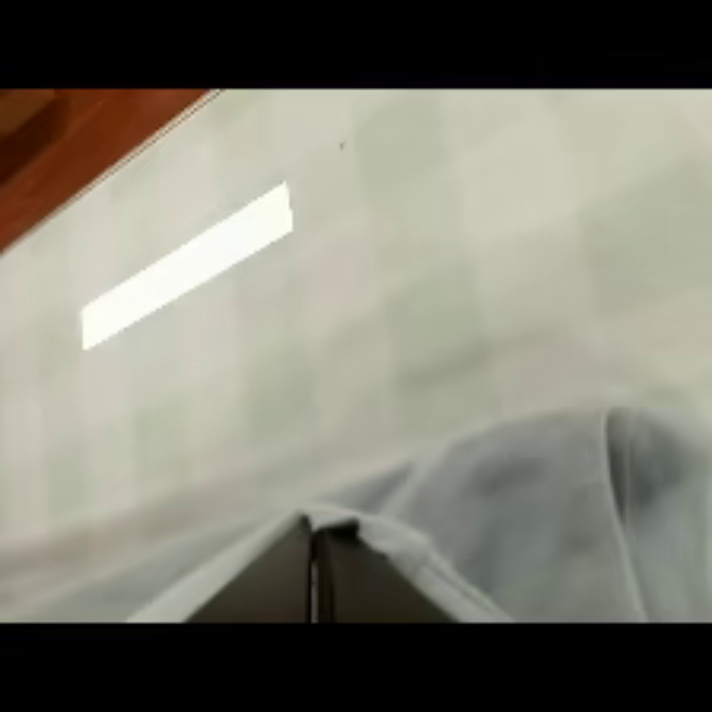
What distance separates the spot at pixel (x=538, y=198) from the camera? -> 0.249 m
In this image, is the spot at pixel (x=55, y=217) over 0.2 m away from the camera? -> yep
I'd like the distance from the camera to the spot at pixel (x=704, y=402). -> 0.212 m
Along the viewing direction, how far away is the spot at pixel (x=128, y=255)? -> 0.388 m
